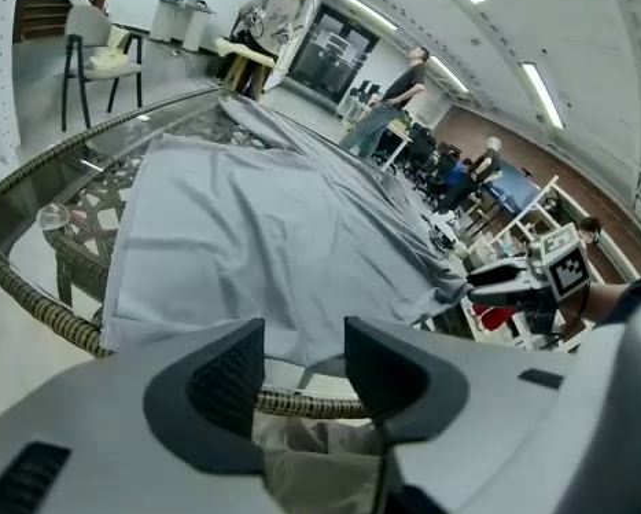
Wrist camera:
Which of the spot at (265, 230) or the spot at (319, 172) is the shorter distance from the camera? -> The spot at (265, 230), by the look of it.
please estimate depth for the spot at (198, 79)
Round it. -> Somewhere near 185 cm.
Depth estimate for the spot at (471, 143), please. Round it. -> Roughly 381 cm.
